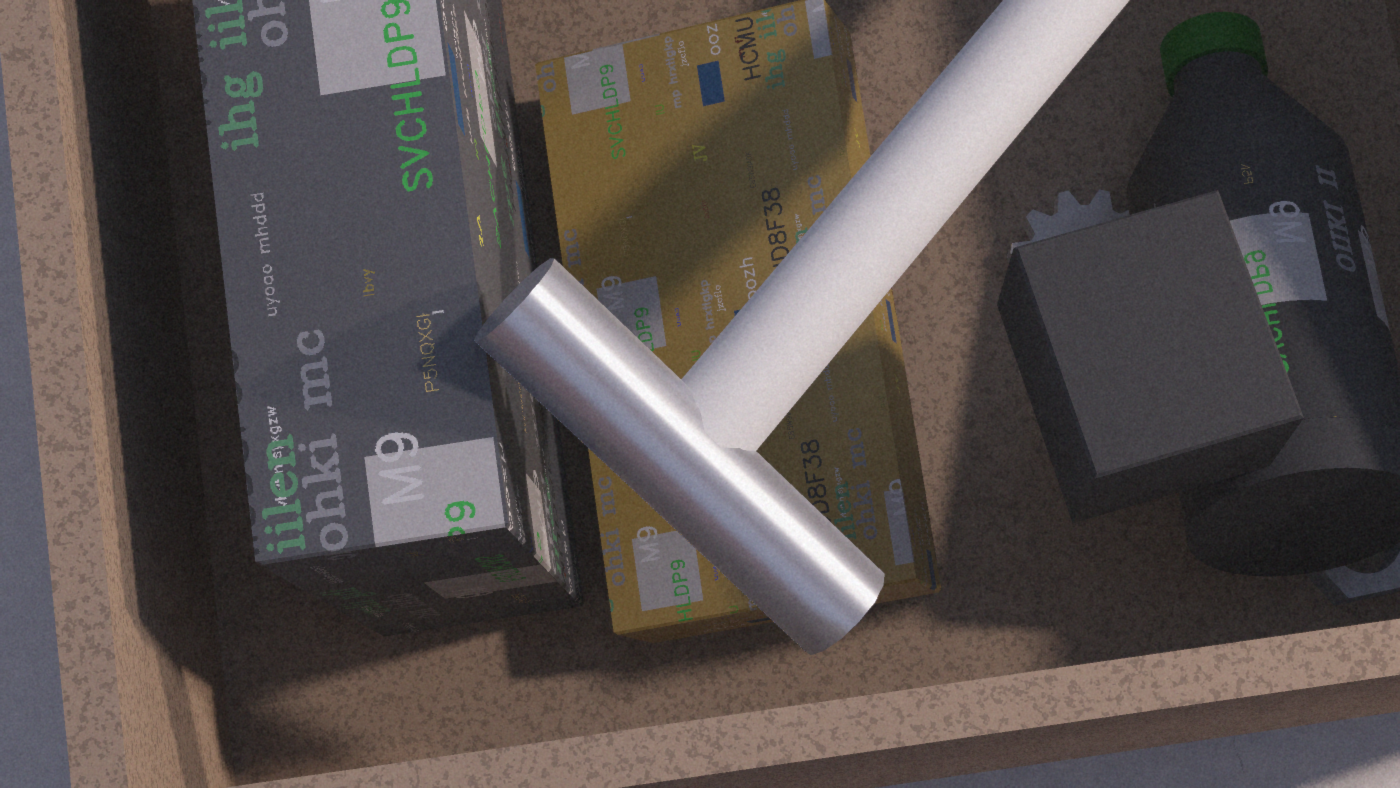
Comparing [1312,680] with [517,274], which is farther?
[517,274]

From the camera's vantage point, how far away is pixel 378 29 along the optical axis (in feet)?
2.130

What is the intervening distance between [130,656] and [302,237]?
10.7 centimetres

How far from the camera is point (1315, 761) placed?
0.784m

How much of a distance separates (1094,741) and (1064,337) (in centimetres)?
11.4

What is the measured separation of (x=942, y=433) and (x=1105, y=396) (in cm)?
14.0

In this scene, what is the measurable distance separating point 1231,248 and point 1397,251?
0.524ft

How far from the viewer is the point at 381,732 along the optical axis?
0.778 meters

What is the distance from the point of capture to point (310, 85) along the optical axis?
2.124 feet

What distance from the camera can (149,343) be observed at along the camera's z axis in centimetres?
72.8

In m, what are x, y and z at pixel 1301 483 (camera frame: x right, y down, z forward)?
(0.157, 0.023, 0.705)

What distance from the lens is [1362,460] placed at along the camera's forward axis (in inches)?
27.58

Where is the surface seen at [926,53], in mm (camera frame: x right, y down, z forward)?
(69, -104, 823)

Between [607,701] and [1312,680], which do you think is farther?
[607,701]

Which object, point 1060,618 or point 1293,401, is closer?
point 1293,401

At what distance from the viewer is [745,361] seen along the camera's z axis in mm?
633

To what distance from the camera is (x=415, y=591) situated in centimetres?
70.4
